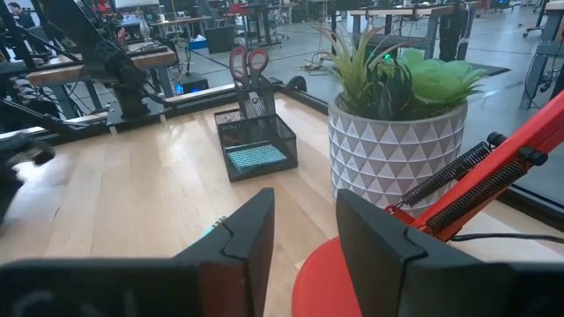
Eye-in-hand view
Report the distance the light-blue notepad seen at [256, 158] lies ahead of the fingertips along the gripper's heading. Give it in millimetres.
304 millimeters

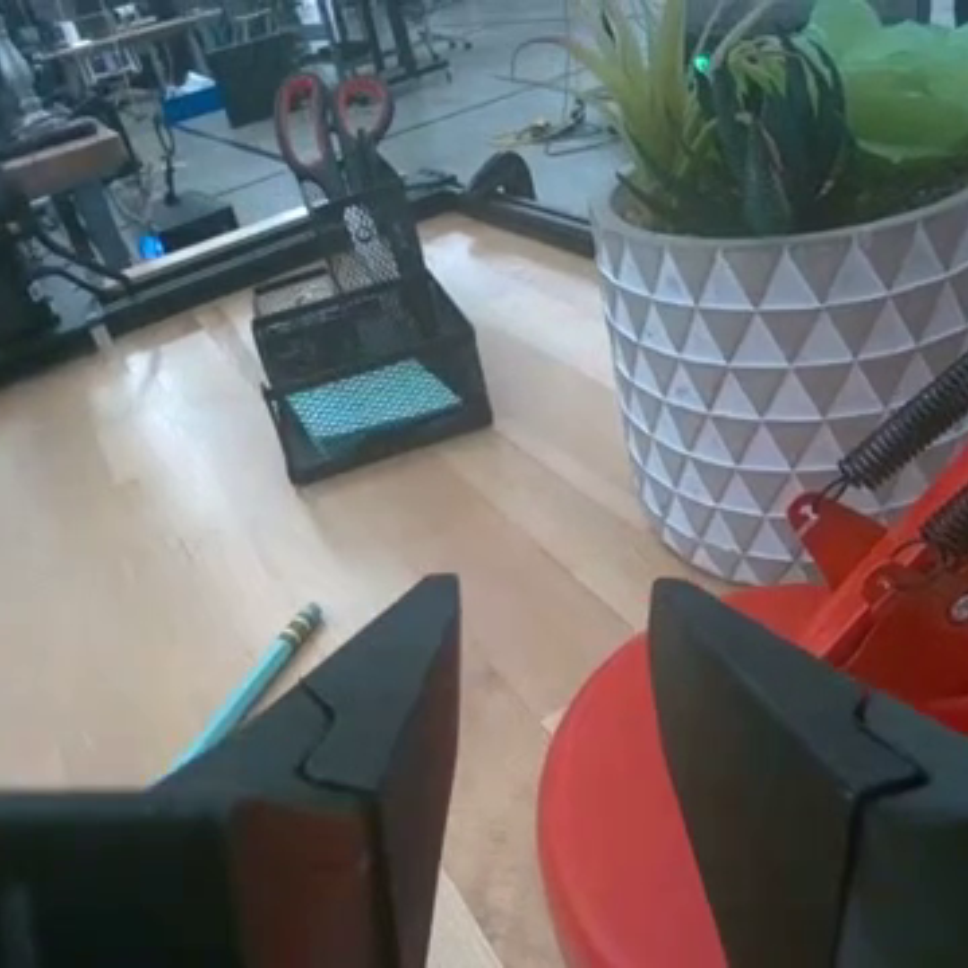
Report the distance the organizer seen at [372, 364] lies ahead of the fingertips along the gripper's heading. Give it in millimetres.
372 millimeters

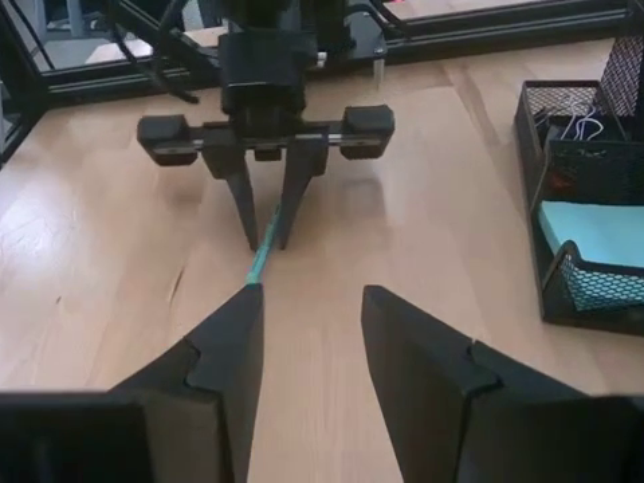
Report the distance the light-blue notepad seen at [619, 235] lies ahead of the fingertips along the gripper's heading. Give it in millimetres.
143 millimeters

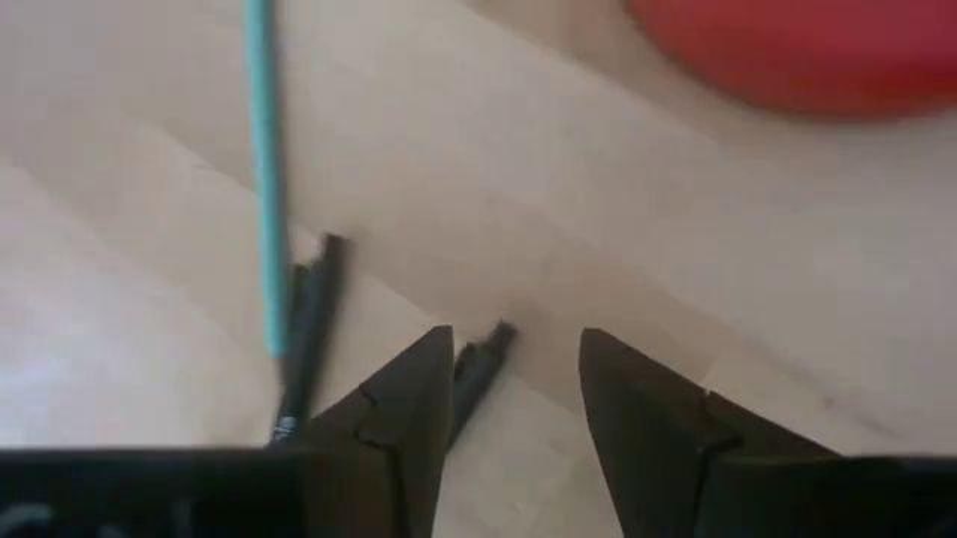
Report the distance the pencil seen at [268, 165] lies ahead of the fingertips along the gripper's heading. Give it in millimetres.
82 millimeters

